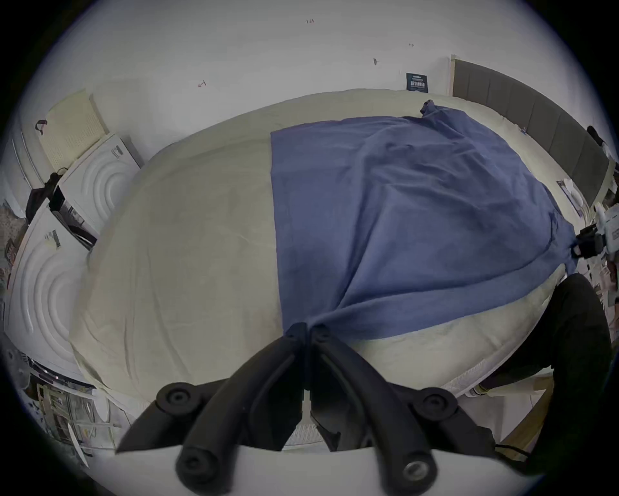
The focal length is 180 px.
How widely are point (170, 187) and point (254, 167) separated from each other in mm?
254

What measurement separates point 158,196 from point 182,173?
0.285ft

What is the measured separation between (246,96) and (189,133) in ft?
1.36

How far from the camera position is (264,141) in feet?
1.23

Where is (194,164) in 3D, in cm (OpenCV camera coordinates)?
(-31.1, -22.6, 39.6)

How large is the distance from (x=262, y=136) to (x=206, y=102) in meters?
0.76

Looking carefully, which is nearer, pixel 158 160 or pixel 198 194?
pixel 198 194

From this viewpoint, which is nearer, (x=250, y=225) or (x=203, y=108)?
(x=250, y=225)

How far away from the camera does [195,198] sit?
0.30 meters

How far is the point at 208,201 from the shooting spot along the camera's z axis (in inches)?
11.10

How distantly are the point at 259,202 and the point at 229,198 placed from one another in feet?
0.20

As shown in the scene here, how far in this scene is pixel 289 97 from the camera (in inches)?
30.87

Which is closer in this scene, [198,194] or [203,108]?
[198,194]

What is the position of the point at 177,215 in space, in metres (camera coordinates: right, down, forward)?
(-0.253, -0.064, 0.288)

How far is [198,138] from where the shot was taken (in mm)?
626

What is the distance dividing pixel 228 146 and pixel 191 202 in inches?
8.52

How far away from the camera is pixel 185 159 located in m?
0.46

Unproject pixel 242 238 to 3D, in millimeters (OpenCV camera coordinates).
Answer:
(-89, -14, 232)

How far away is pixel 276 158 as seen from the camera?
304 mm

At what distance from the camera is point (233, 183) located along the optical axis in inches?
11.42

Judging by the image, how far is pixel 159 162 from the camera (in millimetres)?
576
